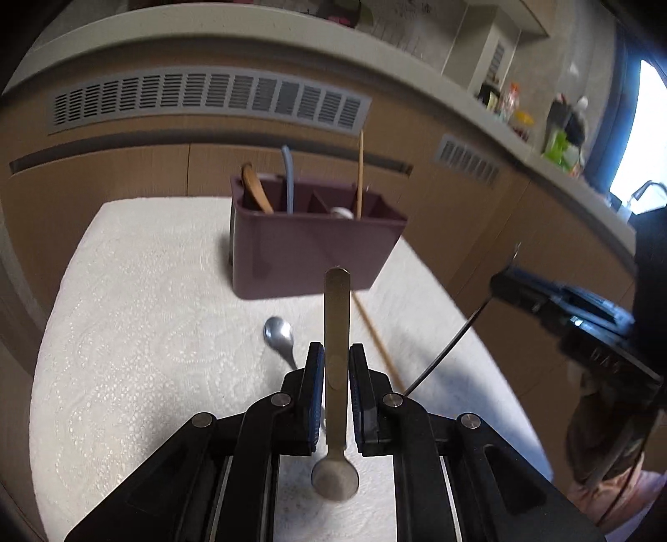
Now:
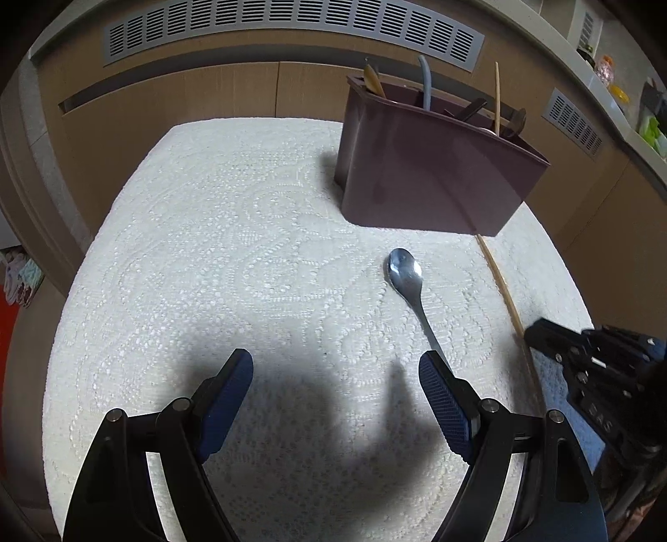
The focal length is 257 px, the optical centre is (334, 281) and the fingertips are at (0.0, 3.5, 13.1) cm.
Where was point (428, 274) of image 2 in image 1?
[300, 332]
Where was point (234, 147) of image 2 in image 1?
[153, 231]
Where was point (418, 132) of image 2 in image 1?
[278, 230]
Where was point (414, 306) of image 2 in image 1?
[287, 358]
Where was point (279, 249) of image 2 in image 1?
[188, 324]
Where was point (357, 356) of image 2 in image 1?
[245, 397]
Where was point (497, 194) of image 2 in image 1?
[359, 258]
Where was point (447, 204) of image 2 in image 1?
[320, 272]
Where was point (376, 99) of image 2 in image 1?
[244, 212]
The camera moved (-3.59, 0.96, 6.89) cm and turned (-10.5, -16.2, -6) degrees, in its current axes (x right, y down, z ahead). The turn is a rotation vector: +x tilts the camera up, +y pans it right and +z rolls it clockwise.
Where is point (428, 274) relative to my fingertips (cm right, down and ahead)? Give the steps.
In image 1: (300, 332)
Lens distortion: too large to triangulate
Estimated depth ~ 18.6 cm
Right of the camera ~ 7.1 cm
Down from the camera ~ -0.6 cm
Offset = (right, down, depth) - fingertips = (7.1, -0.6, 18.6) - (0.0, 3.5, 13.1) = (7.1, -4.1, 5.5) cm
Is that point where the fingertips would close? no
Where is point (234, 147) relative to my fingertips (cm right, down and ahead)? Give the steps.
In image 1: (153, 231)
Lens distortion: too large to triangulate
Estimated depth ~ 25.0 cm
Right of the camera ~ -11.4 cm
Down from the camera ~ -15.4 cm
Offset = (right, down, depth) - fingertips = (-11.4, -15.4, 25.0) - (0.0, 3.5, 13.1) = (-11.4, -18.9, 11.9) cm
Is that point where the fingertips would close? no
